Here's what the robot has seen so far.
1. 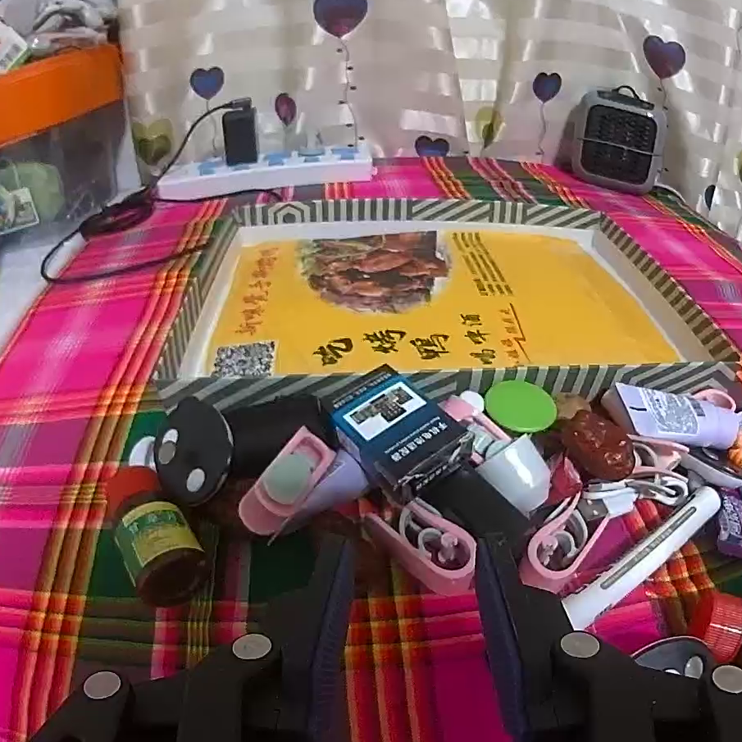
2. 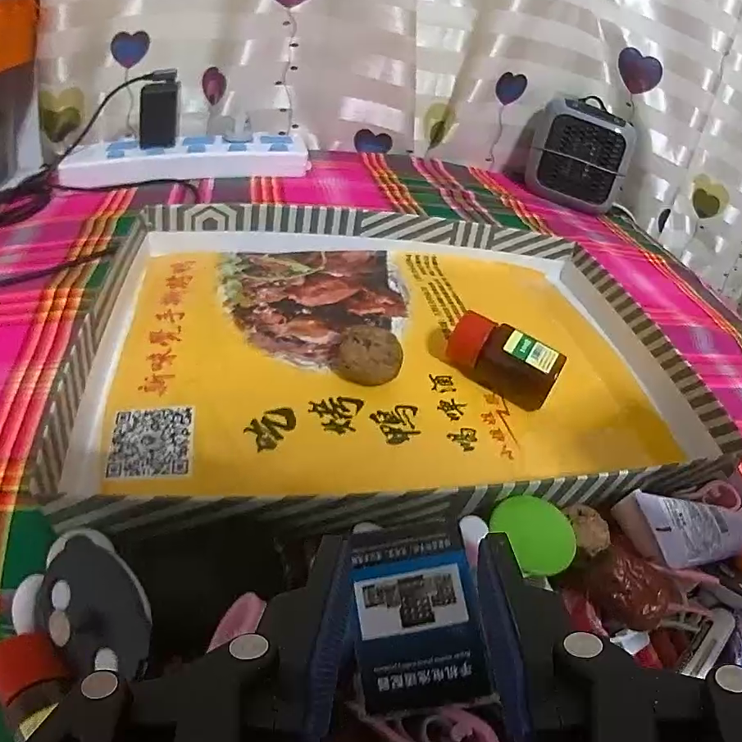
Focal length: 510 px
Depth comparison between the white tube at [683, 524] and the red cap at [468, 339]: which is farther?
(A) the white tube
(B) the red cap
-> (B)
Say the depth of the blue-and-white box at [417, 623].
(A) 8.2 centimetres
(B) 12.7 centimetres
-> (B)
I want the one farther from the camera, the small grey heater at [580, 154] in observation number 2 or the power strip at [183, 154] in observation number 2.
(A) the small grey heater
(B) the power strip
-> (A)
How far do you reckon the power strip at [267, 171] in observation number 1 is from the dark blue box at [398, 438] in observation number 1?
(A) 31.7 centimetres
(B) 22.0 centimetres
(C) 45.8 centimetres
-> (C)
